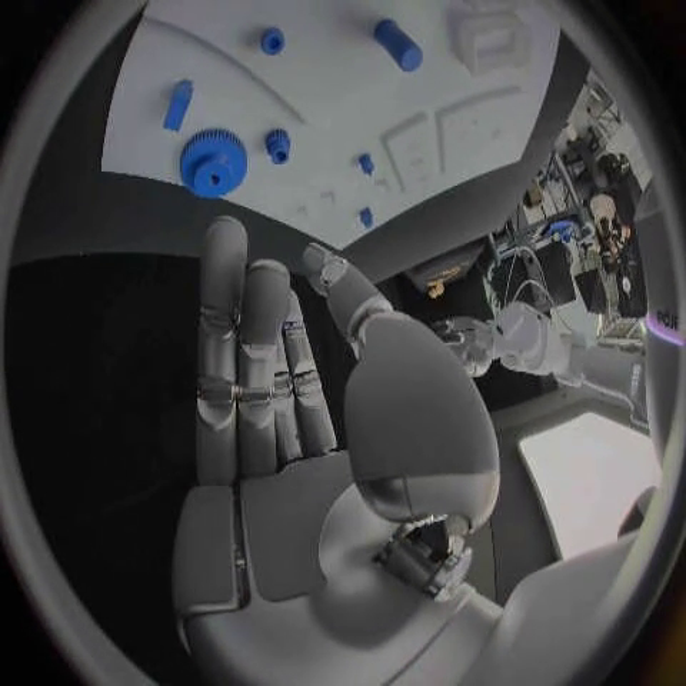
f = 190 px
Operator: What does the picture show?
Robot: A grey robotic hand reaches toward a light-coloured board holding several blue parts, with a cluttered work area in the background.
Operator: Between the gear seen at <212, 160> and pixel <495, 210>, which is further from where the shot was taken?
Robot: pixel <495, 210>
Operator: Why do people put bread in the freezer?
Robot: Freezing bread slows mould and staling, so it keeps for longer.
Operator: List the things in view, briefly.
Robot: Robot hand, gears, pegs, pale board, robot arm, cluttered shelves.
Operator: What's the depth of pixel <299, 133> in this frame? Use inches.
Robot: about 5.2 inches
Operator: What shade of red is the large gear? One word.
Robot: Blue
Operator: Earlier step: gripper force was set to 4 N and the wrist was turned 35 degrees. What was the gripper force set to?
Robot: The gripper force was set to 4 N.
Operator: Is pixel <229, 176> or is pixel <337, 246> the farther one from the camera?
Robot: pixel <337, 246>
